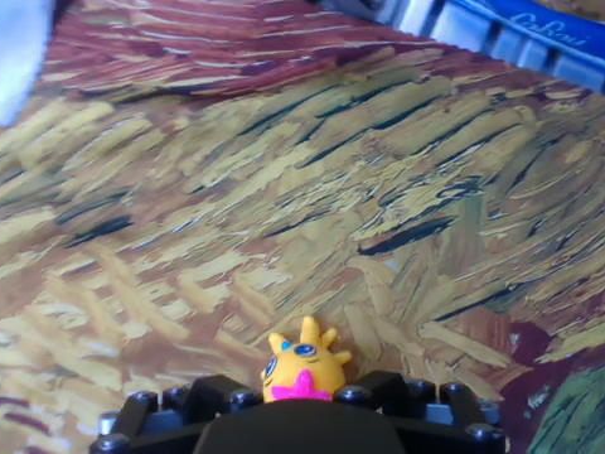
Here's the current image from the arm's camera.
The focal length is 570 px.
How far is the point at column 407, row 325 located from the point at column 261, row 368?
A. 95 centimetres
B. 10 centimetres
C. 45 centimetres
D. 21 centimetres
B

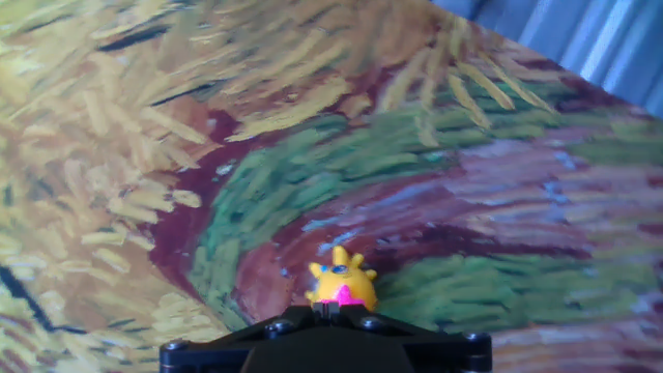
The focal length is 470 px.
How far is the point at column 174, row 133 located from the point at column 358, row 77?
A. 15 centimetres
B. 10 centimetres
A

